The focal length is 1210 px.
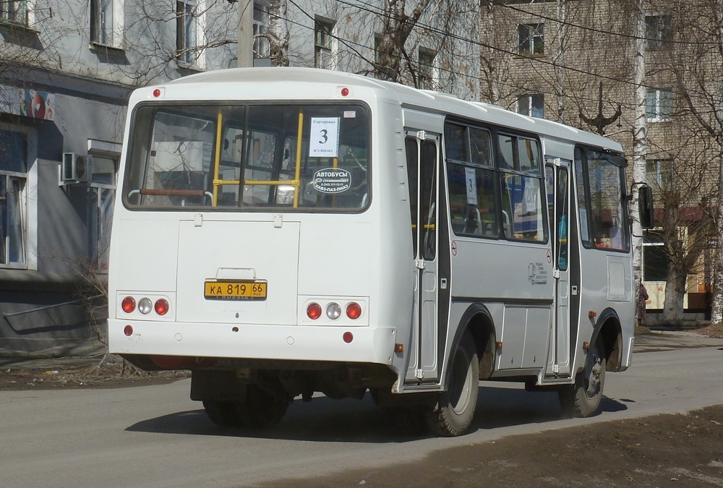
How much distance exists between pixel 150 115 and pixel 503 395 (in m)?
7.01

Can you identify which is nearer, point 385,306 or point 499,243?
point 385,306

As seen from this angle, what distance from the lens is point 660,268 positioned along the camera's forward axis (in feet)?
159

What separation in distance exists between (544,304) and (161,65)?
1379 centimetres

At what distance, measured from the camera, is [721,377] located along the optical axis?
1888 cm

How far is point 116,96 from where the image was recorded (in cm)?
2266

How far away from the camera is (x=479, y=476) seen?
8039 millimetres

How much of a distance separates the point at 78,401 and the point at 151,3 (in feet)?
38.8

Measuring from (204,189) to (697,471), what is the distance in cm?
431

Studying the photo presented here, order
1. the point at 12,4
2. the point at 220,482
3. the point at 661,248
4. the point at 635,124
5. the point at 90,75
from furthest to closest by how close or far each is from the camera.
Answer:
the point at 661,248, the point at 635,124, the point at 90,75, the point at 12,4, the point at 220,482

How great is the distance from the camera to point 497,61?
30.6 meters

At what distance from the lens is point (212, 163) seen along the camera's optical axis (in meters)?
9.47

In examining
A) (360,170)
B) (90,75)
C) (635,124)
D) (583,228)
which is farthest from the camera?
(635,124)

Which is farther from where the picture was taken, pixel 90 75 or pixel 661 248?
pixel 661 248

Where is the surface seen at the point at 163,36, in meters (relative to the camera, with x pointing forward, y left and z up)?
(23.53, 3.87, 4.04)

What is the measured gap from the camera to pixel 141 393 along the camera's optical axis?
14.1 m

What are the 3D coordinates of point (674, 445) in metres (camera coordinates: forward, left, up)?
(10.23, -2.65, -1.71)

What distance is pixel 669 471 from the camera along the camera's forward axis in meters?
8.89

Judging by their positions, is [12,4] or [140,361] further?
[12,4]

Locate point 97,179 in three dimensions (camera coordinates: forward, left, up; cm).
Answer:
(2245, 491, 120)

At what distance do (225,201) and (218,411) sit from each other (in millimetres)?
2171

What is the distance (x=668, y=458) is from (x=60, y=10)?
49.0ft

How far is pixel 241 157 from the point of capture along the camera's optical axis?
9.45 m
